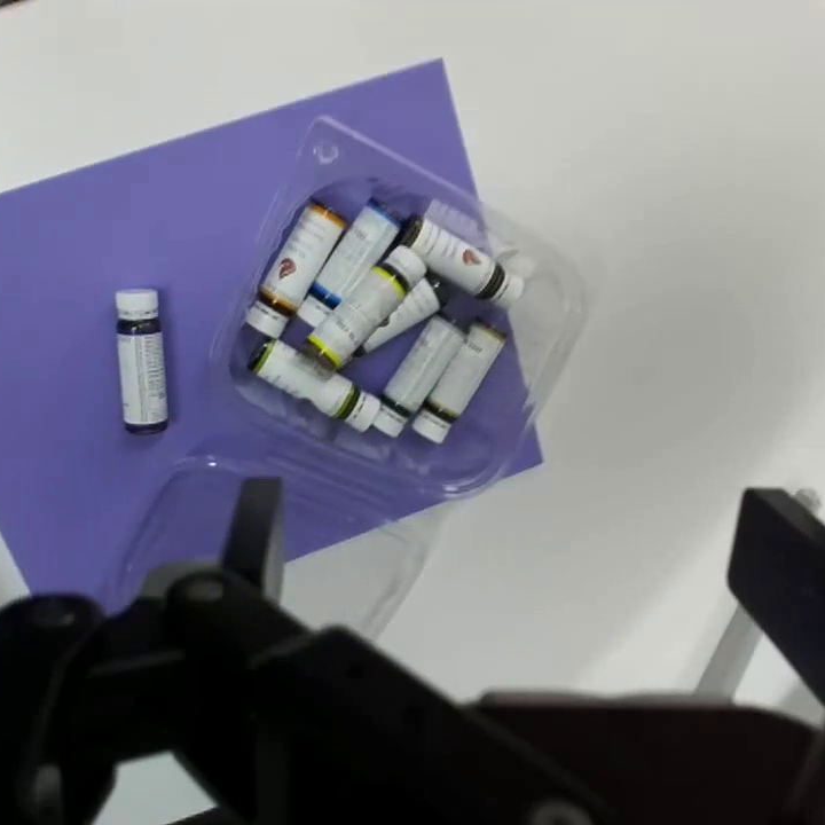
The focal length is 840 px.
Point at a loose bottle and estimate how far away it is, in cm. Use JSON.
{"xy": [141, 362], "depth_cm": 45.0}
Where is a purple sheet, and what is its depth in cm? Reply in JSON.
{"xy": [17, 297], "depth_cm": 45.0}
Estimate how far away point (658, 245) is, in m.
0.531
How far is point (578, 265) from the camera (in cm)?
52.2
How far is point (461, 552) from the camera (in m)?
0.561
